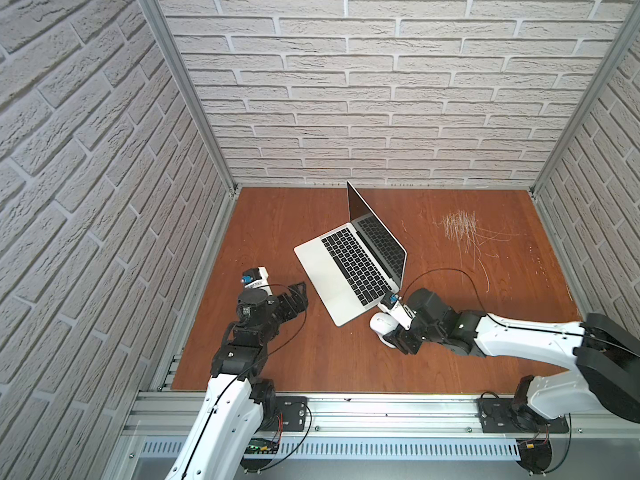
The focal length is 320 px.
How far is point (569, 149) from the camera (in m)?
1.09
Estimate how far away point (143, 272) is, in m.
0.78
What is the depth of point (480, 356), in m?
0.61
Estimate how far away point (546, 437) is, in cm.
72.1
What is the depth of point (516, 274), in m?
1.00
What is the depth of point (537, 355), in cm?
52.0
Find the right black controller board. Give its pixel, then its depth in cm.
(536, 456), 71.4 cm
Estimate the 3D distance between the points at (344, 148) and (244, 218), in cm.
43.2
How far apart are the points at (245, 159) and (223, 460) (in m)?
0.92
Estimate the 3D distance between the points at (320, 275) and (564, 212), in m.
0.85
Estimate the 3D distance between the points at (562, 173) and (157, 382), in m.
1.40
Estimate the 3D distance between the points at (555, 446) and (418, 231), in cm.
65.6
